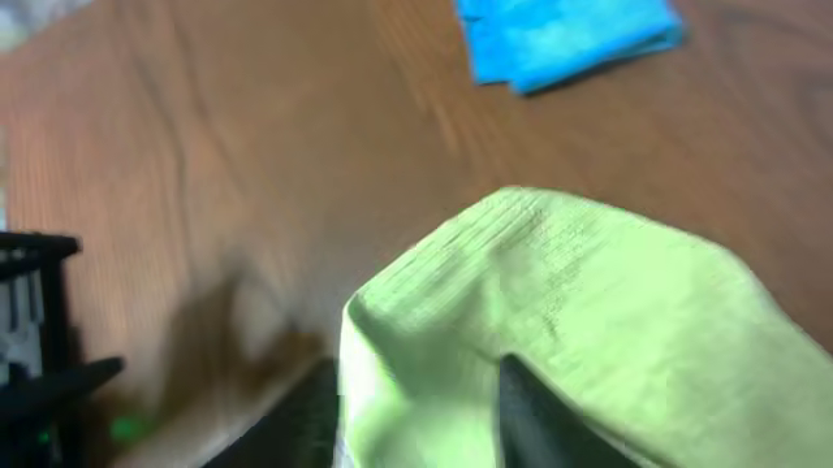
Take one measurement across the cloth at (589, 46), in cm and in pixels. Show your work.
Actual size: about 16.4 cm
Edge pixels: (469, 46), (670, 46)
Size in pixels = 670 - 469 = 201 px
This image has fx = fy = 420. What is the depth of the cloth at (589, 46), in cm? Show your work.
Depth = focal length * actual size / size in pixels = 420 * 16.4 / 201 = 34.3 cm
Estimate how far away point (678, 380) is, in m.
0.247
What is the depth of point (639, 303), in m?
0.264
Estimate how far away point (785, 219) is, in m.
0.283
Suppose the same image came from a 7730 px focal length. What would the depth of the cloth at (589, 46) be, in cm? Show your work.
Depth = focal length * actual size / size in pixels = 7730 * 16.4 / 201 = 630.7 cm
